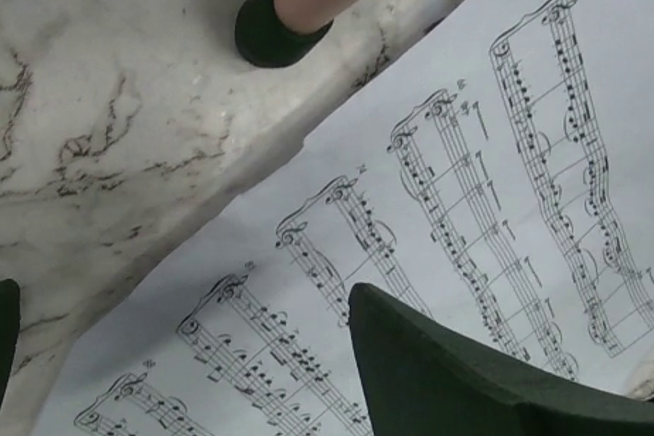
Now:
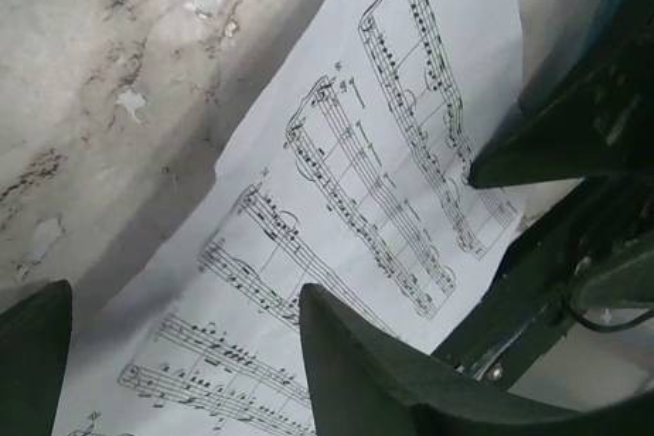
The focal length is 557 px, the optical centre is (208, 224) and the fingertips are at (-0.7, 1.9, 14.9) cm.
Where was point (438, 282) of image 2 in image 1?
[561, 369]
